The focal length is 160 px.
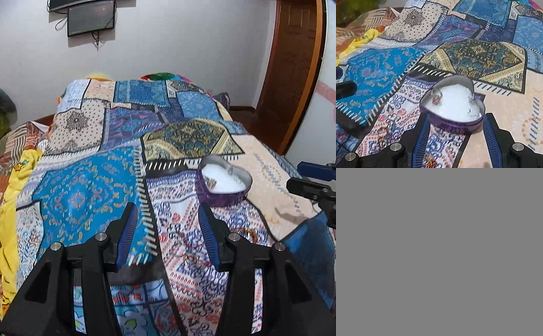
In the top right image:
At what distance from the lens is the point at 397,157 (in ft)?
0.241

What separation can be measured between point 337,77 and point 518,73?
0.344 meters

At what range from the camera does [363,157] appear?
0.074 meters

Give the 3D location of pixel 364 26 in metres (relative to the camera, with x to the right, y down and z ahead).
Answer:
(-0.564, -0.417, 1.008)

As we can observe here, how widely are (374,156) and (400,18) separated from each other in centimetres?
69.8

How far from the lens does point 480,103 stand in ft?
0.778

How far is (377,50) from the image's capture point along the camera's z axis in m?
0.497

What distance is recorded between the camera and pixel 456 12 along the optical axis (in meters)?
0.631

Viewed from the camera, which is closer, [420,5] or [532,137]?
[532,137]

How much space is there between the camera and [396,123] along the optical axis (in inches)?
10.60

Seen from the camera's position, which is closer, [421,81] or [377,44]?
[421,81]

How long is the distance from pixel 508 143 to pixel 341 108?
31.5cm

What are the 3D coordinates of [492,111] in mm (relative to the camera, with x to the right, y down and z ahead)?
(91, 48, 257)

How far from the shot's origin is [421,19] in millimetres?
639

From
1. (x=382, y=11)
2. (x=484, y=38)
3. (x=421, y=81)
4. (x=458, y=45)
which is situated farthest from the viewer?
(x=382, y=11)

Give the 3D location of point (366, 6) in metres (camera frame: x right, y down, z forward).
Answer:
(-0.848, -0.855, 1.458)

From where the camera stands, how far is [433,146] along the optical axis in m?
0.214

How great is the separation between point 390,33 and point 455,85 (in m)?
0.482

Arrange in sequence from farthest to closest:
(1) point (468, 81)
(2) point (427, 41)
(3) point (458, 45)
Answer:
(2) point (427, 41) > (3) point (458, 45) > (1) point (468, 81)

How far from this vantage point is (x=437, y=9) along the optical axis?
2.138 ft

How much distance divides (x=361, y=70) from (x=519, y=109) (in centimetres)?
38.5

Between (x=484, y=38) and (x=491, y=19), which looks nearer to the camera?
(x=484, y=38)

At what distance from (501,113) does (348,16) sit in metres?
1.769
